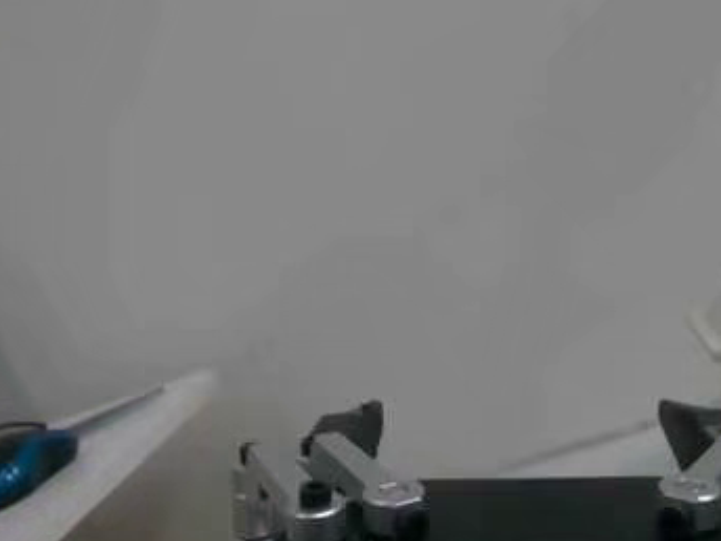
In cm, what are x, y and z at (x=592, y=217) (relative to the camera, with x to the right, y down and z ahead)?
(22.8, -5.3, 65.5)

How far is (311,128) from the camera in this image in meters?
0.70

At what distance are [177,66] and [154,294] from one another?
9.14 inches

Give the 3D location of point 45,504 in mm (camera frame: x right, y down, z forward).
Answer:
(-182, 137, 444)

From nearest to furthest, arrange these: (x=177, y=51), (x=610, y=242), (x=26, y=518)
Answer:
(x=26, y=518)
(x=610, y=242)
(x=177, y=51)

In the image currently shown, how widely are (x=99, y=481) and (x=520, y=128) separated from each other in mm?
456

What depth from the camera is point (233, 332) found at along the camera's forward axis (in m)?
0.75

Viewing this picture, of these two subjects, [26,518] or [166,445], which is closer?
[26,518]

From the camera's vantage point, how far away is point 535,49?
2.100 ft

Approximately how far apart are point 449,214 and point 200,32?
301 mm

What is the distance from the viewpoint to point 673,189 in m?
0.63

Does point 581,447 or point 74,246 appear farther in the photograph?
point 74,246

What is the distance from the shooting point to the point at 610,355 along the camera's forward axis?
2.217ft

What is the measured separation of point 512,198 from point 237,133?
28.0 centimetres

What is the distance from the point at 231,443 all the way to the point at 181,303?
0.16 m

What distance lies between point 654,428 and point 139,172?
1.913 ft

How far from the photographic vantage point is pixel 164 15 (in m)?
0.71

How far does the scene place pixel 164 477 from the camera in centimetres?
79.6

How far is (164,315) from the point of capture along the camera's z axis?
0.76 meters

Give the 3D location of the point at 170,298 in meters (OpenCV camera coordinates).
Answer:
(-0.191, 0.029, 0.758)

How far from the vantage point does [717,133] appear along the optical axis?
2.019ft

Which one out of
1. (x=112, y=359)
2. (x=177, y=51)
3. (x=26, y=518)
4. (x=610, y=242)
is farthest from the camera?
(x=112, y=359)

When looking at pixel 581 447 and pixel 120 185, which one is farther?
pixel 120 185
